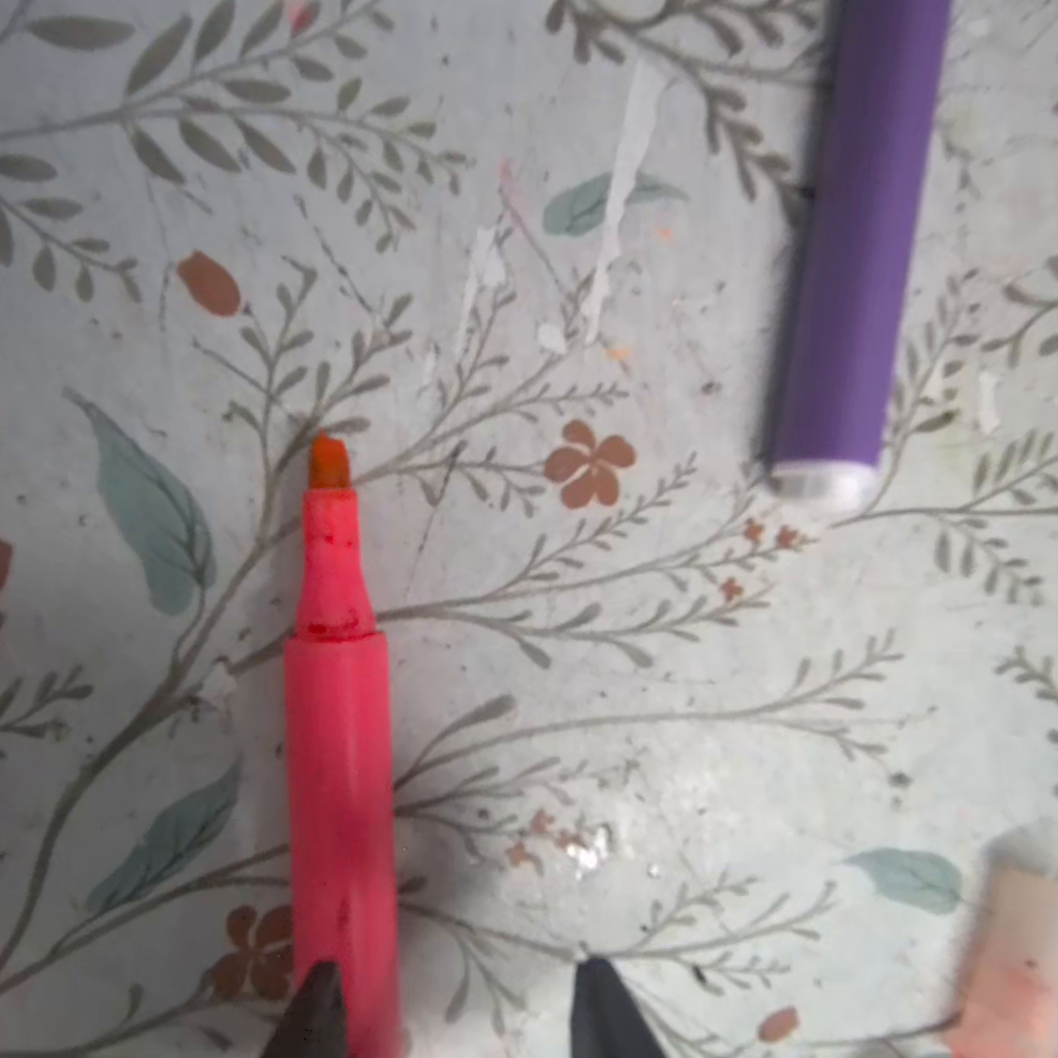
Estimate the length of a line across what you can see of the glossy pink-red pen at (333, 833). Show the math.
True size ≈ 1.4 cm
Endpoints: (291, 835), (393, 832)
Apparent size = √((393 - 291)² + (835 - 832)²) = 102 px
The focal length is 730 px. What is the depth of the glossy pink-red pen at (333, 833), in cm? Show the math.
Distance from the camera = focal length · true size / apparent size = 730 · 1.4 / 102 = 10.0 cm
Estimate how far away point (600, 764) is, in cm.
12.0
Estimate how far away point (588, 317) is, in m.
0.115
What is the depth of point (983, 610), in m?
0.133
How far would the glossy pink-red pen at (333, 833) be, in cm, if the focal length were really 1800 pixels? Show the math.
Distance from the camera = focal length · true size / apparent size = 1800 · 1.4 / 102 = 24.7 cm
